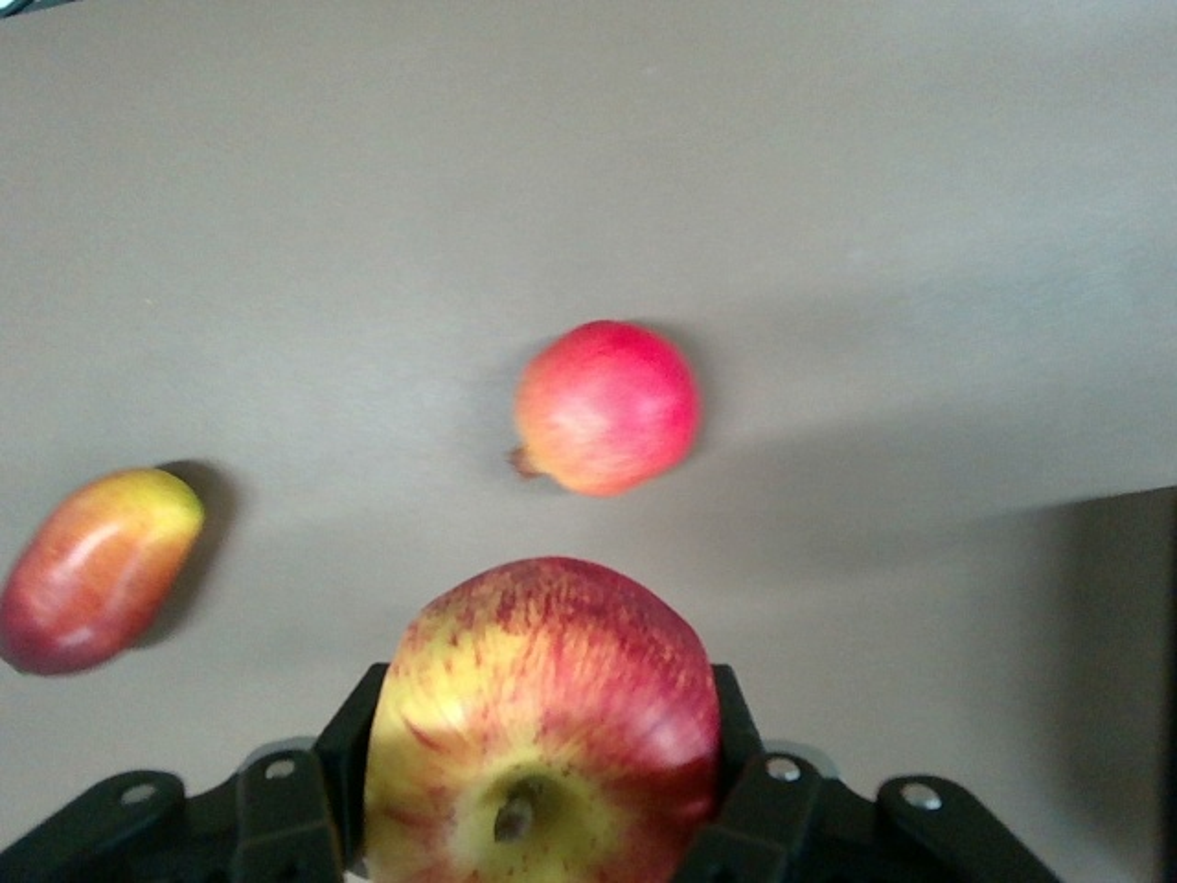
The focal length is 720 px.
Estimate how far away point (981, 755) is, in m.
0.357
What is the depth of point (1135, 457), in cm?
33.6
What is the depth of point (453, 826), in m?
0.111
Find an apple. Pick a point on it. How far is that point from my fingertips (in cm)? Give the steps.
Where the fingertips would meet: at (549, 719), depth ~ 16.4 cm
Apple: at (545, 744), depth ~ 11.1 cm
Ahead = object depth - fingertip depth = 11.1 - 16.4 = -5.3 cm
Right of the fingertips ~ 0.3 cm
Down from the fingertips ~ -1.6 cm
Straight-line distance = sqrt(ahead**2 + right**2 + down**2) = sqrt((-5.3)**2 + 0.3**2 + (-1.6)**2) = 5.5 cm
